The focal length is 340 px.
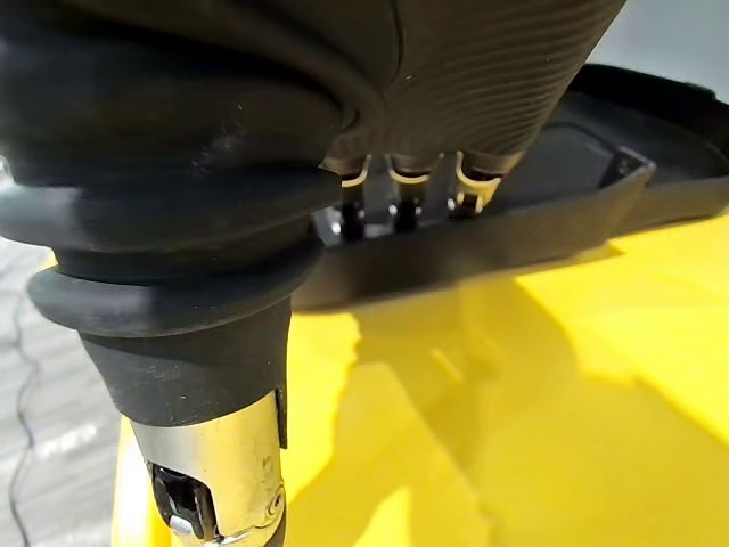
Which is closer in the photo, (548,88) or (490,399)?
(548,88)

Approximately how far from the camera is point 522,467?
12.6 cm

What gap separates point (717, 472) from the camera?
117 millimetres

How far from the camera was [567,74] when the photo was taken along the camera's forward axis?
7.4 cm

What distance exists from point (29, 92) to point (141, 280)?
1.01 inches

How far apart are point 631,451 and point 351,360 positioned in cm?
11.0

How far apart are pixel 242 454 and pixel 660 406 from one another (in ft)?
0.513

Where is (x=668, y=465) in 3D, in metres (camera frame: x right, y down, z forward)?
(0.111, 0.064, 0.120)

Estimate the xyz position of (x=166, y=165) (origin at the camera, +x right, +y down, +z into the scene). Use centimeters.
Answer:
(-2.6, -1.7, 4.7)

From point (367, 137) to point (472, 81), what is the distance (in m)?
0.031

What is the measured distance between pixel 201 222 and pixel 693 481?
0.567ft

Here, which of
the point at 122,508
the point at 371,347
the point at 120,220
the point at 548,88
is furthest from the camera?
the point at 371,347

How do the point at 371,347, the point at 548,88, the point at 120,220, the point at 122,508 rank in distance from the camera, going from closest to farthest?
the point at 120,220, the point at 548,88, the point at 122,508, the point at 371,347

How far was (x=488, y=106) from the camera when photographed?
8.0 cm

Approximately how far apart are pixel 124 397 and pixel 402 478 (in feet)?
0.320

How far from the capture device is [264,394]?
7.2 cm

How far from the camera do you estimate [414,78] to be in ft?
0.230

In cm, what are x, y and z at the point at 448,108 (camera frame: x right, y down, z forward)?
(2.2, -4.2, 8.1)

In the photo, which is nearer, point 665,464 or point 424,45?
point 424,45

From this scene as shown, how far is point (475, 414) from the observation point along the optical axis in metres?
0.136

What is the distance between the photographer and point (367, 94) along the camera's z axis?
6.6cm

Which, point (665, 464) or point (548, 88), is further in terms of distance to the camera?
point (665, 464)

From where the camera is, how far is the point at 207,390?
0.208ft
